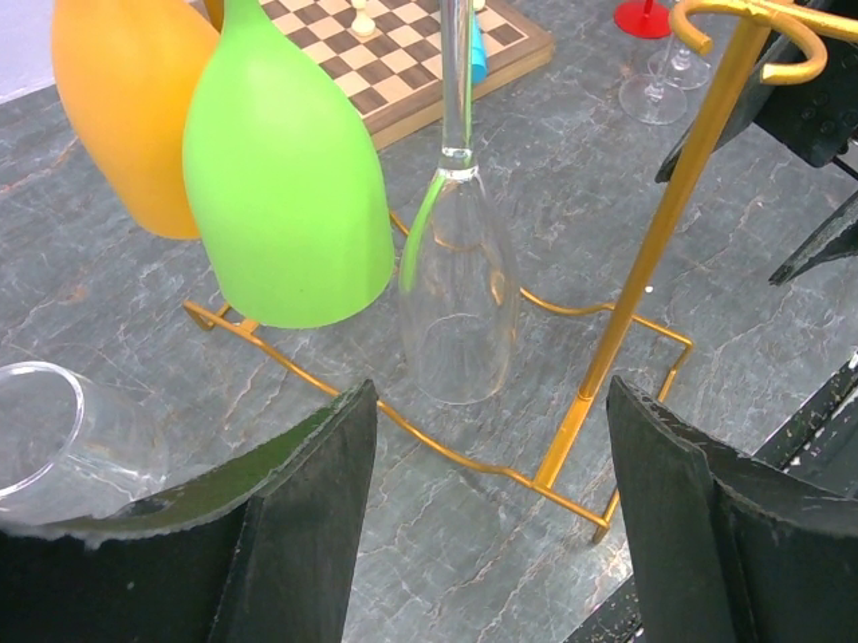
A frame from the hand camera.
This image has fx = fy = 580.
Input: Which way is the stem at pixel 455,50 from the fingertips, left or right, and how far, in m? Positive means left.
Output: 0.011
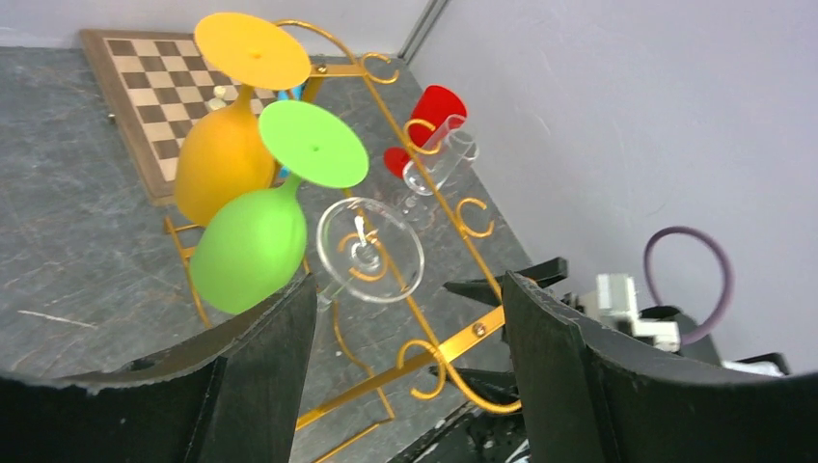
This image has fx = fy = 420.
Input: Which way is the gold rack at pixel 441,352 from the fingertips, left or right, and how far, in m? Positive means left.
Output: -0.017
